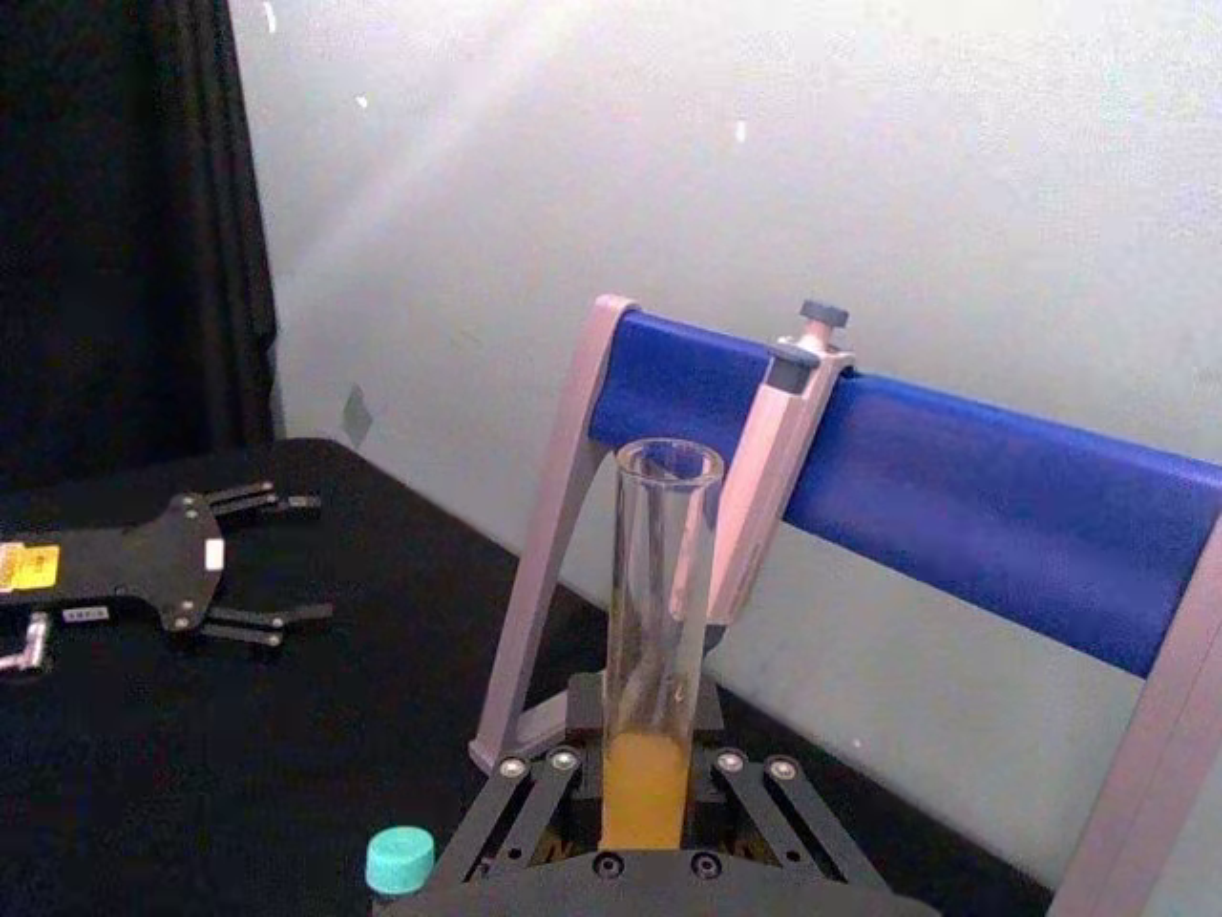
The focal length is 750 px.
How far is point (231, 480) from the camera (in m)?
0.784
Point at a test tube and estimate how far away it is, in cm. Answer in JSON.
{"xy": [634, 765], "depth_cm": 13.3}
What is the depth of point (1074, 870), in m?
0.239
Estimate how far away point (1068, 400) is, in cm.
34.3
